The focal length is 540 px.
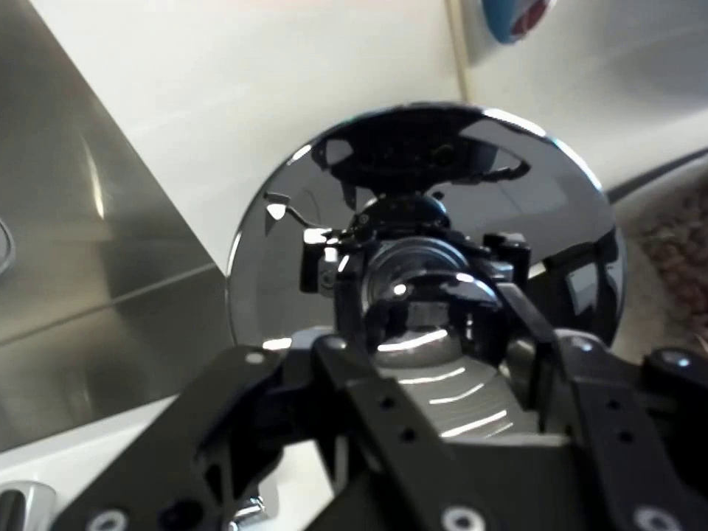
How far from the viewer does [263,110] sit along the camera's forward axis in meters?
0.264

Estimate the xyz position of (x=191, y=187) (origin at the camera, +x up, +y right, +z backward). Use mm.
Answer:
(42, -88, -287)

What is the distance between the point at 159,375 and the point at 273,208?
548 millimetres

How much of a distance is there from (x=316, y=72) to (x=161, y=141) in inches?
3.30

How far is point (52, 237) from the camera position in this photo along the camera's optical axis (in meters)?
0.487

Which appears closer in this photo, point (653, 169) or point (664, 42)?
point (664, 42)

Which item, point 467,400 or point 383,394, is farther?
point 467,400

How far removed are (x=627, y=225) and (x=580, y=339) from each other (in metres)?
0.194

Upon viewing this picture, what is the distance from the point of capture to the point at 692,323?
10.22 inches

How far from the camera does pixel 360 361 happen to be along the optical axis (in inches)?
4.64

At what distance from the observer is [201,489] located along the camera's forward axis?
83 millimetres

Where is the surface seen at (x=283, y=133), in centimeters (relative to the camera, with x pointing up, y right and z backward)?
(6.8, -3.6, -27.5)

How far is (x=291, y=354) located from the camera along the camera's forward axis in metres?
0.128

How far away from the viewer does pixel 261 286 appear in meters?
0.184

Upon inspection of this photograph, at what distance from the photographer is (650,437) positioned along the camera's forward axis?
90mm

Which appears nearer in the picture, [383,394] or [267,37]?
[383,394]

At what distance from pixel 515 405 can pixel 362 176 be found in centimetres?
9.9

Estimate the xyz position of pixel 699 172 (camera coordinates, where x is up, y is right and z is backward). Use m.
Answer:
(0.050, 0.186, -0.303)

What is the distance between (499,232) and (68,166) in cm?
39.2

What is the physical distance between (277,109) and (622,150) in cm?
19.9

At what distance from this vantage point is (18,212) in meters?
0.462

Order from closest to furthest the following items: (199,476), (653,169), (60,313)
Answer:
(199,476)
(653,169)
(60,313)

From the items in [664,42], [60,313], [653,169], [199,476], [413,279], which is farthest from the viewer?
[60,313]
